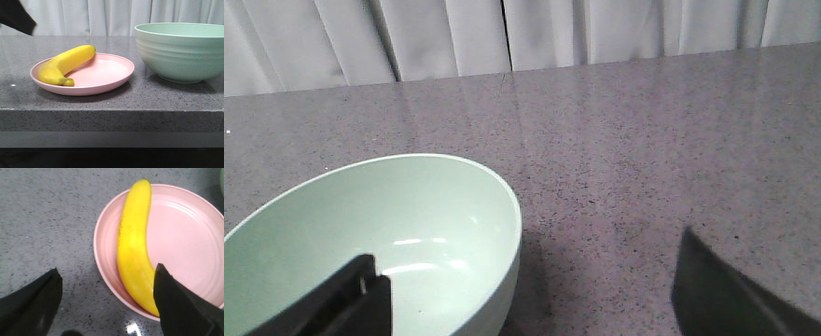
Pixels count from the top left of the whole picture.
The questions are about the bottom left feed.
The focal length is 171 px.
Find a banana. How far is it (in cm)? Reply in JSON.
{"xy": [134, 248], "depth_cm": 20.6}
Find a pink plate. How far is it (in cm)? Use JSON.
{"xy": [182, 234], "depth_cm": 26.3}
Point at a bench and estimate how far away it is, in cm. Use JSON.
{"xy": [46, 220], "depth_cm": 26.0}
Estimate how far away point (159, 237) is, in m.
0.26
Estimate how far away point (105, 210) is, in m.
0.24
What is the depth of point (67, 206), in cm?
27.3
